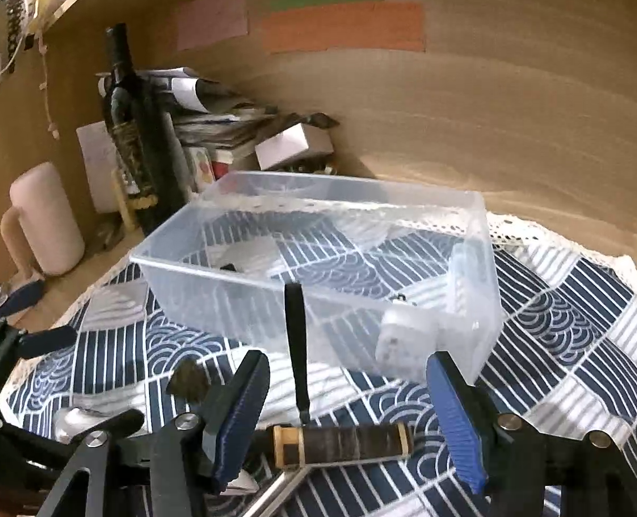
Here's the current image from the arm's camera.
Has the dark-handled folding knife at pixel (342,446) got more than 2 inches of space between it and the camera? Reply YES or NO.
YES
how far away is the surface at (131,39) from the camera in this shot
In inches, please. Just the number.
15.5
Which is the closer of the two, the surface at (474,466) or the surface at (406,222)?
surface at (474,466)
Which is nearer in depth, the surface at (357,504) or the surface at (377,247)?
surface at (357,504)
From the camera, how far is the surface at (225,133)? In inches, please. Just the number.
13.8
the depth at the surface at (596,428)? In inches, please. Just the number.
5.4
I need the actual distance from the surface at (225,133) to the dark-handled folding knife at pixel (342,446), not the on-screen one. In inches, please. Just the number.
13.4
How far is the surface at (131,39) from the surface at (377,247)? In inches, please. Just the number.
21.2
